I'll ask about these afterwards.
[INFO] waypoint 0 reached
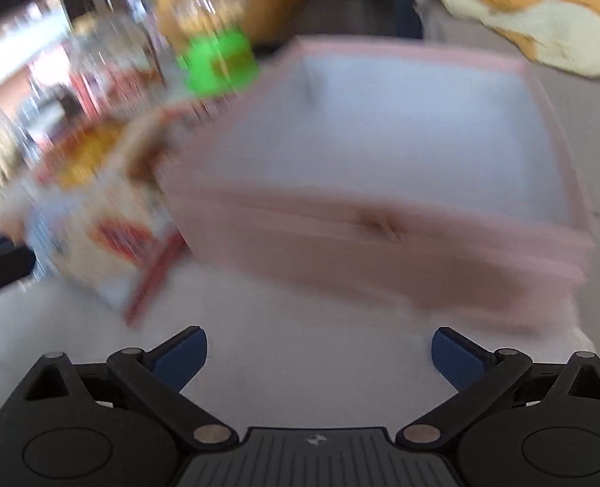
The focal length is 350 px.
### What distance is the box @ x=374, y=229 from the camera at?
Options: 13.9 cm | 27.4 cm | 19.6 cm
13.9 cm

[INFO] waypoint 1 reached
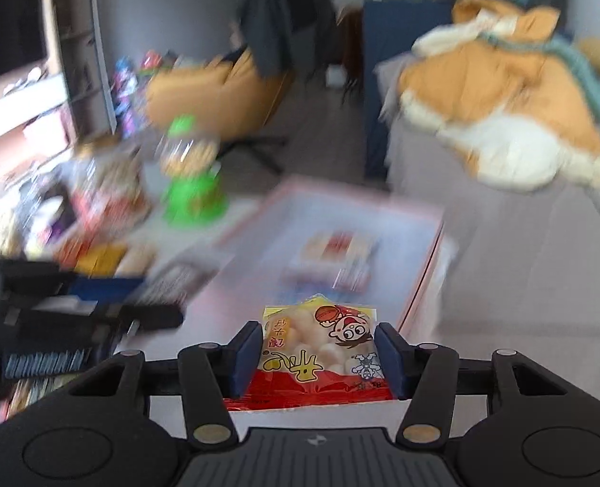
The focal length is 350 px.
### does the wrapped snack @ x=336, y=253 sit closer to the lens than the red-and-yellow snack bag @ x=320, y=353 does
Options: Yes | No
No

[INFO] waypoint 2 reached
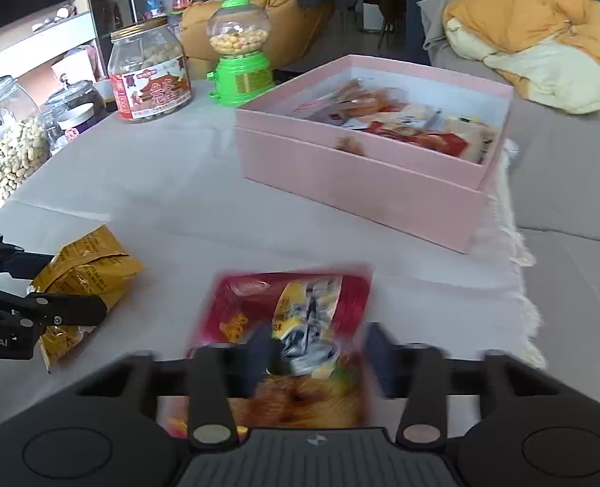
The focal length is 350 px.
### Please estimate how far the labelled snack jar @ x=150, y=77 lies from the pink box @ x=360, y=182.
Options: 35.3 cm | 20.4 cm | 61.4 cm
35.3 cm

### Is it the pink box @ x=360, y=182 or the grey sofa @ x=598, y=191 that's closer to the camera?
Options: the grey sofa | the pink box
the pink box

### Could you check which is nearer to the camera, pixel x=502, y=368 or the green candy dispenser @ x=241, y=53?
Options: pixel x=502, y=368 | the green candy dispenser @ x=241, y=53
pixel x=502, y=368

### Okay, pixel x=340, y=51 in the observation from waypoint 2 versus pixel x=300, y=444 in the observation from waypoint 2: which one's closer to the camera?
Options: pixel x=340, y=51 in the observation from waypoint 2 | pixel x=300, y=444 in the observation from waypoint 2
pixel x=300, y=444 in the observation from waypoint 2

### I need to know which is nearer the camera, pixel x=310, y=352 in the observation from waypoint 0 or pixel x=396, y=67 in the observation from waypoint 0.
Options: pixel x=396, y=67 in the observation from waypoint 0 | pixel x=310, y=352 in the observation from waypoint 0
pixel x=310, y=352 in the observation from waypoint 0

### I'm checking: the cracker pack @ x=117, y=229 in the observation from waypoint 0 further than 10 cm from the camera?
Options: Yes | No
Yes

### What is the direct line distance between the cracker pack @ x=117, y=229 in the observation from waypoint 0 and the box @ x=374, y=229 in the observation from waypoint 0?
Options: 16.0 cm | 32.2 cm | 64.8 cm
16.0 cm

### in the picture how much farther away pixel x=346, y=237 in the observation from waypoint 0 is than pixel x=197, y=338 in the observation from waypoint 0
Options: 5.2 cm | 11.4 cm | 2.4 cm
2.4 cm

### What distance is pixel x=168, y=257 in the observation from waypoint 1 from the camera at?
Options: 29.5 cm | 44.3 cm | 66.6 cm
44.3 cm

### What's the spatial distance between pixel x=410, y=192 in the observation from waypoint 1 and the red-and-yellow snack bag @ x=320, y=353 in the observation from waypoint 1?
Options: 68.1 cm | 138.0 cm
68.1 cm

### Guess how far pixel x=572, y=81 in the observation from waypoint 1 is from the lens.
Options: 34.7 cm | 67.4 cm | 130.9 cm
67.4 cm

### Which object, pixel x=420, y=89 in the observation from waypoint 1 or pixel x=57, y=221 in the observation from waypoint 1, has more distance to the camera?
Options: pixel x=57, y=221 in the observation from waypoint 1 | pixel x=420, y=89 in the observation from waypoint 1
pixel x=420, y=89 in the observation from waypoint 1

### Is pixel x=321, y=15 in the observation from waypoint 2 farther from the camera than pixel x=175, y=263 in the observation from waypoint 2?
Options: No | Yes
Yes

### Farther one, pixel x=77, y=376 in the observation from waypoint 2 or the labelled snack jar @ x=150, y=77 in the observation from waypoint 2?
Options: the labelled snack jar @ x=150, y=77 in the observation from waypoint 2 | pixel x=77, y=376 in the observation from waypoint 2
the labelled snack jar @ x=150, y=77 in the observation from waypoint 2

